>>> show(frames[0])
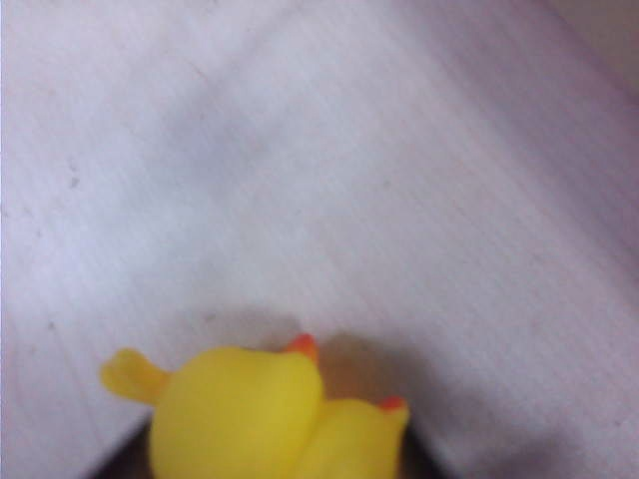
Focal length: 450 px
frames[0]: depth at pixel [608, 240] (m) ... 0.10
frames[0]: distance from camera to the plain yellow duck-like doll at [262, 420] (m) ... 0.08
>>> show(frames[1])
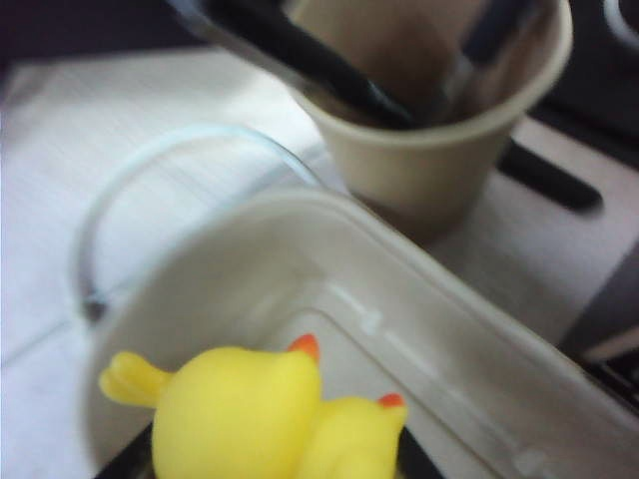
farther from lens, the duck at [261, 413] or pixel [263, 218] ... pixel [263, 218]
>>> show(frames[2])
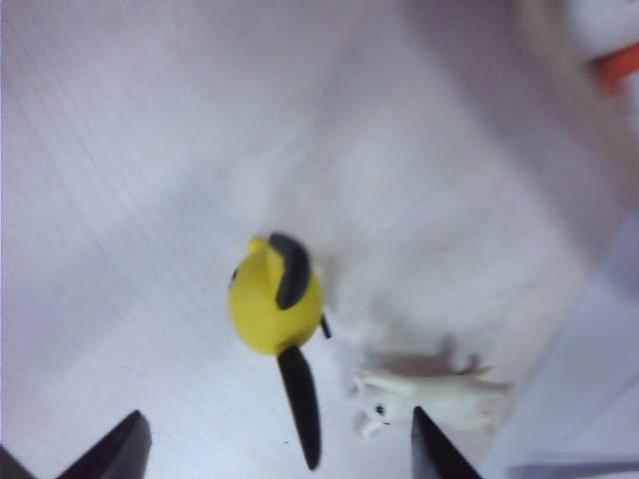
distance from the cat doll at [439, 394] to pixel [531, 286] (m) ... 0.06
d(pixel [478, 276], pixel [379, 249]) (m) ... 0.04
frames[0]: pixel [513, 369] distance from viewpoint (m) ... 0.11
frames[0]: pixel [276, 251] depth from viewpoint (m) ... 0.12
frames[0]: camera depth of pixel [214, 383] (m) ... 0.09
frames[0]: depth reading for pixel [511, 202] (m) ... 0.11
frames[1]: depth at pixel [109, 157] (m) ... 0.24
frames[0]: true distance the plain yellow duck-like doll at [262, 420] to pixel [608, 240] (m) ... 0.09
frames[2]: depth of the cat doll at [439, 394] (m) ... 0.19
